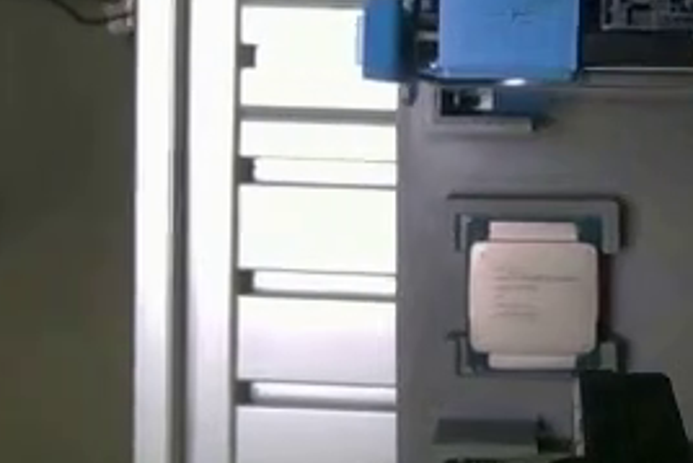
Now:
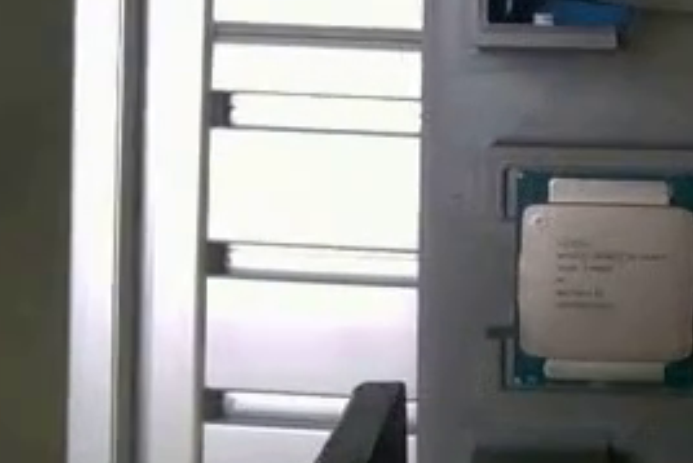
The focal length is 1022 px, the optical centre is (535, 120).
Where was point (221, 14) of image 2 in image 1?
[246, 99]
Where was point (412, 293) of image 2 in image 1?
[392, 307]
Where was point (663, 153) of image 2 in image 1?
[572, 202]
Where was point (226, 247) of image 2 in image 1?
[252, 273]
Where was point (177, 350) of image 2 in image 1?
[215, 353]
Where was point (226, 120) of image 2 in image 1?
[251, 177]
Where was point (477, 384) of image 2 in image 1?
[440, 373]
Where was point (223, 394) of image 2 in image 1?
[250, 384]
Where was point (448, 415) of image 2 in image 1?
[419, 395]
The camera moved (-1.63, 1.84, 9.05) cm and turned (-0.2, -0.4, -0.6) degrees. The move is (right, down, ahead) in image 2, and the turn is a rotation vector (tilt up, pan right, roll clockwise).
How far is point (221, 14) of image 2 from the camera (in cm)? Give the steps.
Same point in image 1: (246, 99)
Lens distortion: small
Corrected for the turn = (246, 99) rotated by (0.2, 0.4, 0.6) degrees = (254, 92)
Shift in y = 92 - 14 = 78 px
Pixels from centre = 92 - 120 = -28 px
Depth = (focal length · move down - pixels from centre · move ahead) / shift = (1022 · 1.84 - (-28) · 9.05) / 78 = (1880.48 - (-253.4)) / 78 = 2133.88 / 78 = 27.4 cm
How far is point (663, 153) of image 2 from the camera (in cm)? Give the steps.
Same point in image 1: (572, 202)
Lens distortion: small
Corrected for the turn = (572, 202) rotated by (0.2, 0.4, 0.6) degrees = (578, 199)
Shift in x = 578 - 663 = -85 px
Pixels from centre = 578 - 535 = 43 px
Depth = (focal length · move right - pixels from centre · move ahead) / shift = (1022 · (-1.63) - 43 · 9.05) / (-85) = (-1665.86 - 389.15) / (-85) = -2055.01 / (-85) = 24.2 cm
